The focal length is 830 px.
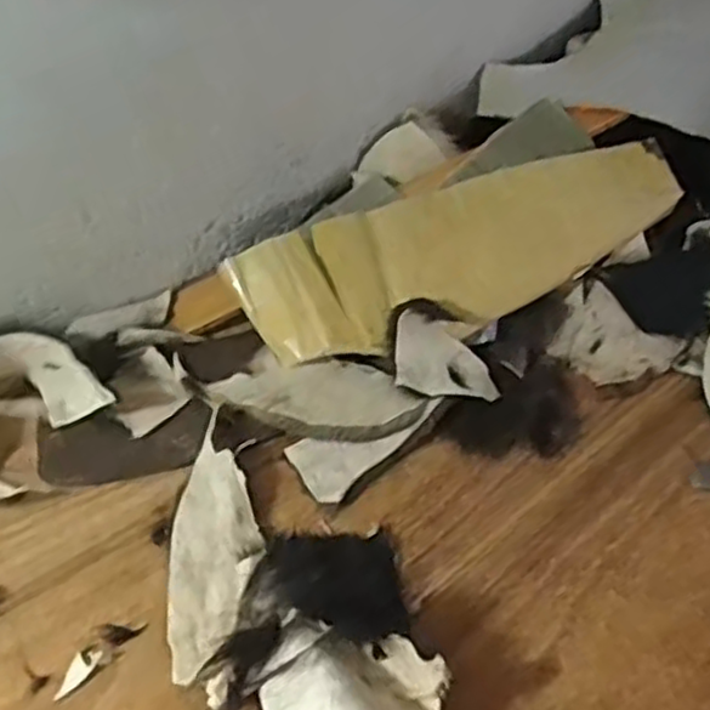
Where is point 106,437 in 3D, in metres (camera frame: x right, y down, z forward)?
(-0.185, 0.061, 0.639)

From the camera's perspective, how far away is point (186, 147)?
0.657 m

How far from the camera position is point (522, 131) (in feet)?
2.500

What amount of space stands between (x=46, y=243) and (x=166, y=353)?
133 mm

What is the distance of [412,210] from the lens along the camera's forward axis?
74.2 cm

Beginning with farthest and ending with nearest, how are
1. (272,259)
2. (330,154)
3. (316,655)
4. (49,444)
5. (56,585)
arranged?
(330,154) → (272,259) → (49,444) → (56,585) → (316,655)

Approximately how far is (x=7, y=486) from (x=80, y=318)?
152 mm

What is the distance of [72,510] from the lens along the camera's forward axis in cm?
60.1

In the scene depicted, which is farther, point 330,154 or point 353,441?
point 330,154

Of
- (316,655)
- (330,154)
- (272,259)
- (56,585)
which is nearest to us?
(316,655)

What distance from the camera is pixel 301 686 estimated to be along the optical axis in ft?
1.508

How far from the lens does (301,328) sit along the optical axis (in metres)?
0.686

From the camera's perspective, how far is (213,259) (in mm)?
751

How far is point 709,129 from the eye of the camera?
29.23 inches

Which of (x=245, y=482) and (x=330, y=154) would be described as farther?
(x=330, y=154)

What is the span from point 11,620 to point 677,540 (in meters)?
0.453

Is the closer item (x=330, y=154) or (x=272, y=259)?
(x=272, y=259)

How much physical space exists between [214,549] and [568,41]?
2.246ft

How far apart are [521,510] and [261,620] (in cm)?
21.2

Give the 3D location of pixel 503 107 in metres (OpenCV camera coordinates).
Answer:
(0.150, -0.251, 0.832)

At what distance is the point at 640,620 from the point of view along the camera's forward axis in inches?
21.64

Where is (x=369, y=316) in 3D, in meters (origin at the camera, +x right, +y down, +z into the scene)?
(0.012, -0.032, 0.694)

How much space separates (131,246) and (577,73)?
19.02 inches
